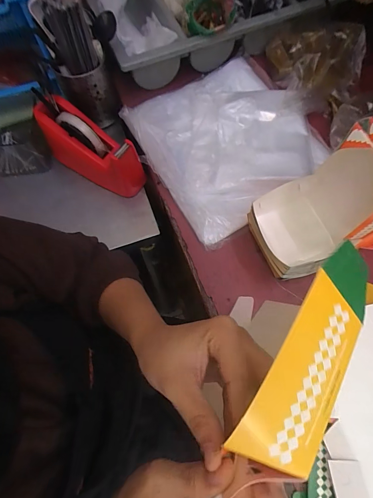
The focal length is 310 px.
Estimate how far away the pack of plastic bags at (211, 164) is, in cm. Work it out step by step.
Edges: (123, 107), (215, 244)
Actual span ≈ 29.9 cm
Apparent span = √((215 - 123)² + (244 - 107)²) = 165 px
Distance from the camera = focal length · actual span / apparent span = 310 · 29.9 / 165 = 56.2 cm
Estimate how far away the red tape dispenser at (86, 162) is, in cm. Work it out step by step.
Edges: (33, 112), (145, 183)
Actual span ≈ 23.6 cm
Apparent span = √((145 - 33)² + (183 - 112)²) = 133 px
Distance from the camera = focal length · actual span / apparent span = 310 · 23.6 / 133 = 55.0 cm
